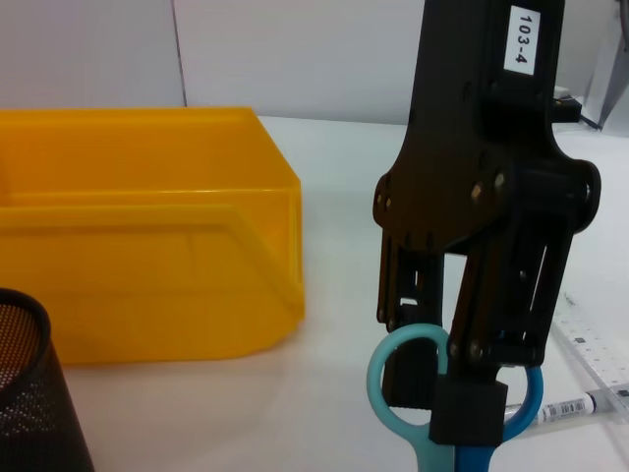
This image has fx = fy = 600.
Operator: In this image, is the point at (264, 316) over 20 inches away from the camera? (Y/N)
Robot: N
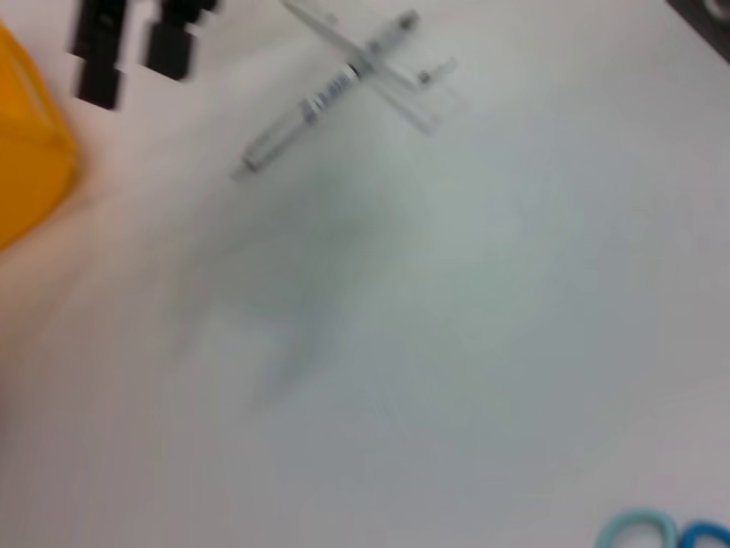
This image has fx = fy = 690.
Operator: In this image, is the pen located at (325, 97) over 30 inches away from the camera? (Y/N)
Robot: N
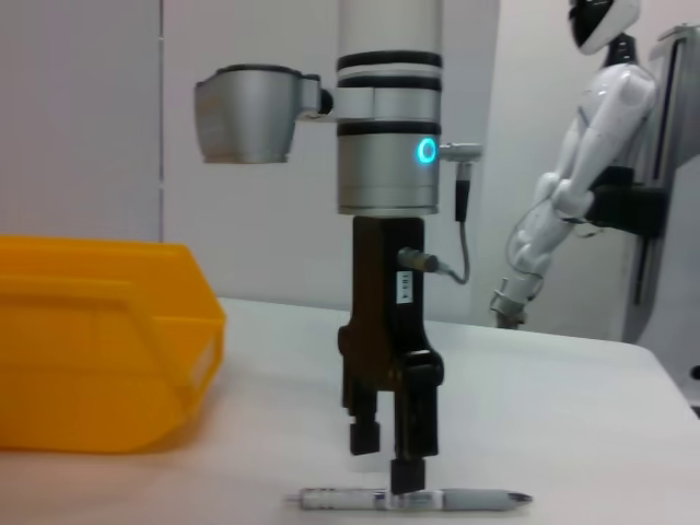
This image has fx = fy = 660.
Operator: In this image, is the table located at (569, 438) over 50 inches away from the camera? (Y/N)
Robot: N
